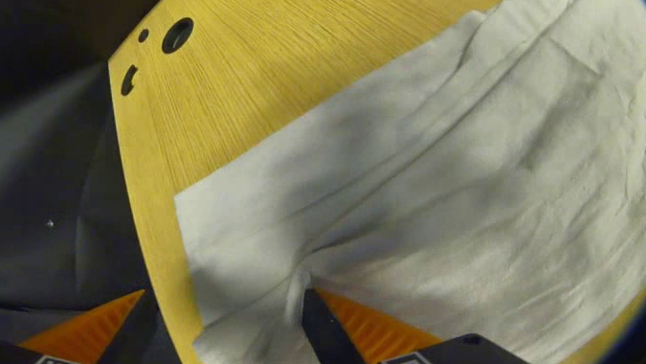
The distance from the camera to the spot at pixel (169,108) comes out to 272 millimetres.
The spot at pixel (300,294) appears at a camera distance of 164 millimetres.
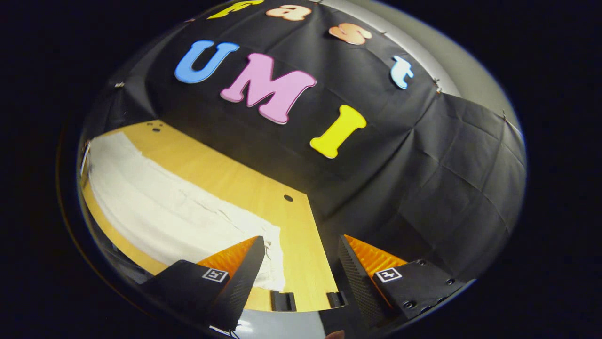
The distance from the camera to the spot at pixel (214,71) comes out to 323 millimetres.
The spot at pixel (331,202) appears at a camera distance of 674 millimetres.
